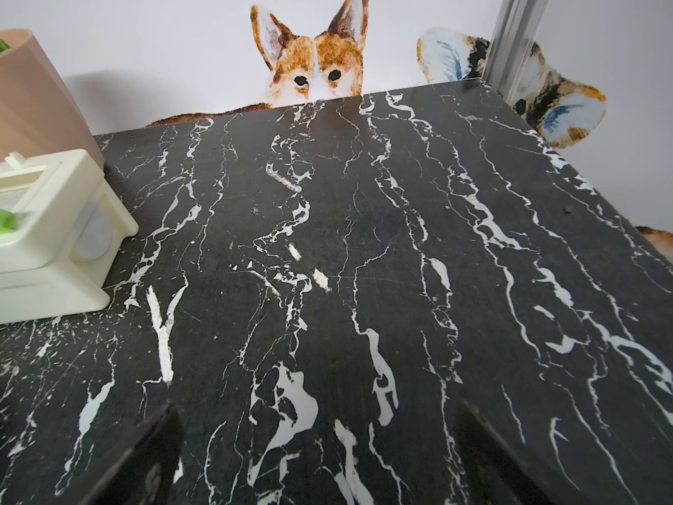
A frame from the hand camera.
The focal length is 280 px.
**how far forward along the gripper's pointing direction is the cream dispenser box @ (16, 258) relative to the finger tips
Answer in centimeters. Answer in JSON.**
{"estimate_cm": 8.2}

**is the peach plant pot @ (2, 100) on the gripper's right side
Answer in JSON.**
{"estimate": false}

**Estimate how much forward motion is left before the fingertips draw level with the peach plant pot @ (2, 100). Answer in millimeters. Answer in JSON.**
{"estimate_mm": 190}

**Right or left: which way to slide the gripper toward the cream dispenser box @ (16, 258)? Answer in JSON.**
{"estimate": "left"}

